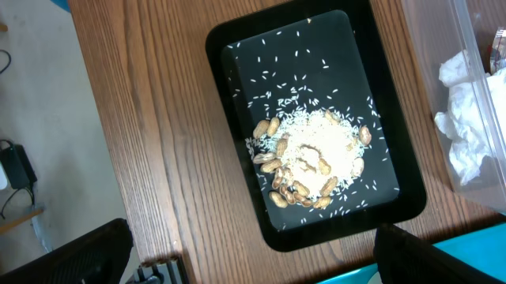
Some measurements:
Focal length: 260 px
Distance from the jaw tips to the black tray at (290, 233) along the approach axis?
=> 172 millimeters in the pointing direction.
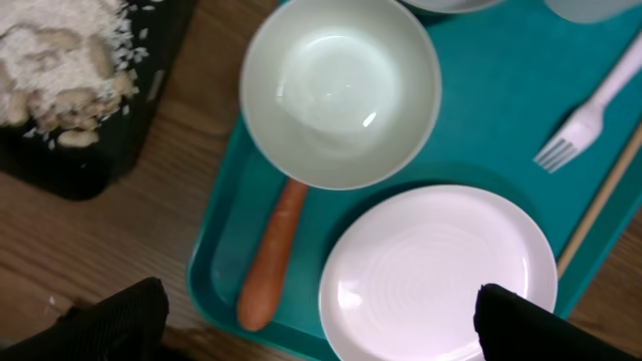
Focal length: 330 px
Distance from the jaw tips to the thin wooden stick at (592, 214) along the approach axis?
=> 148 millimeters in the pointing direction.
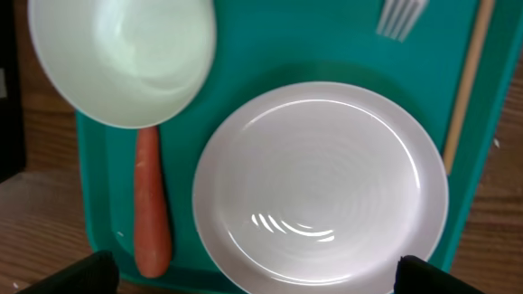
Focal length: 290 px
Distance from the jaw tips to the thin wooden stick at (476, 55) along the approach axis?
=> 133 millimeters in the pointing direction.
